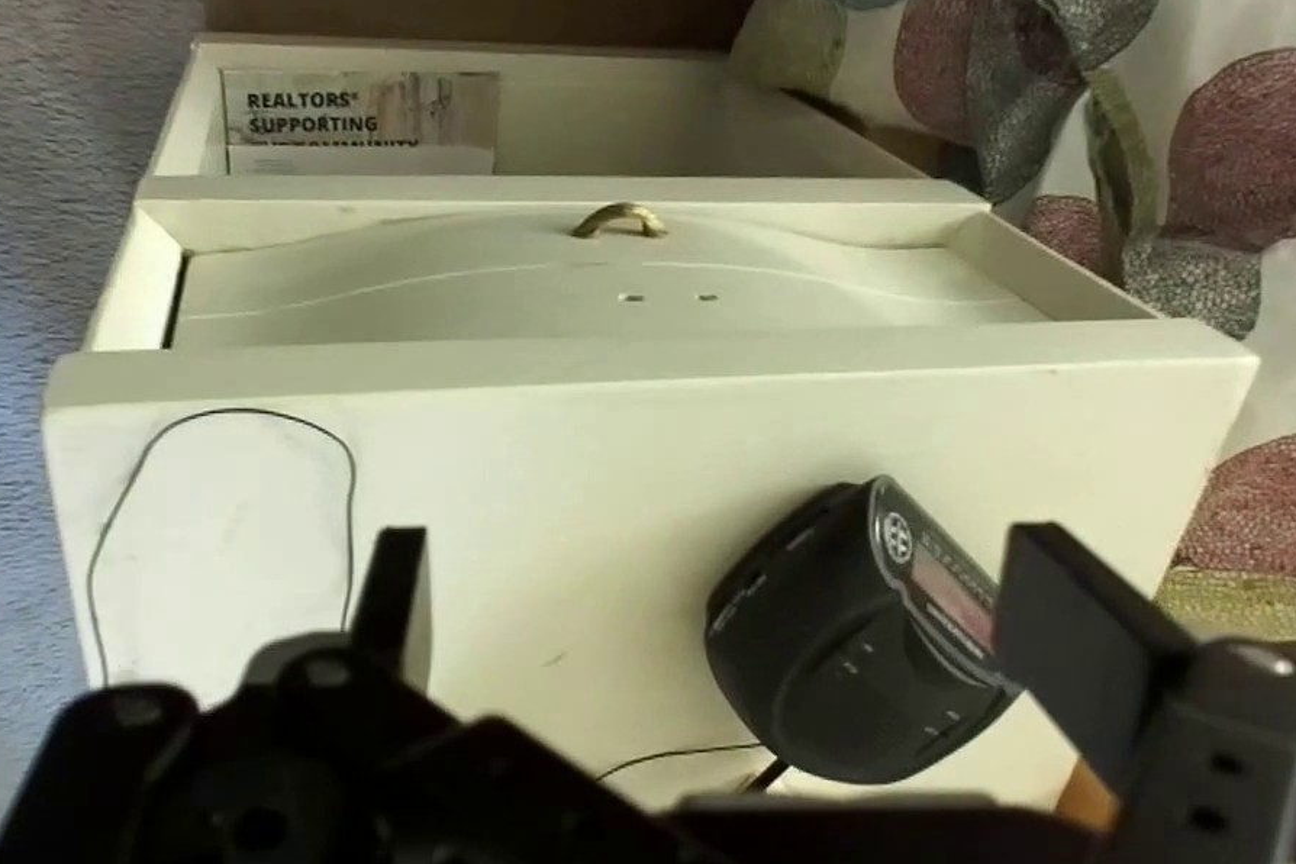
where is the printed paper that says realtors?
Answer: in the open shelf of the white furniture
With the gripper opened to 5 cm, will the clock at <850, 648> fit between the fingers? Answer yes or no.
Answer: no
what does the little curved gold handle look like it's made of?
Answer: metal
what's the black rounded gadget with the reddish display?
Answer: a digital alarm clock
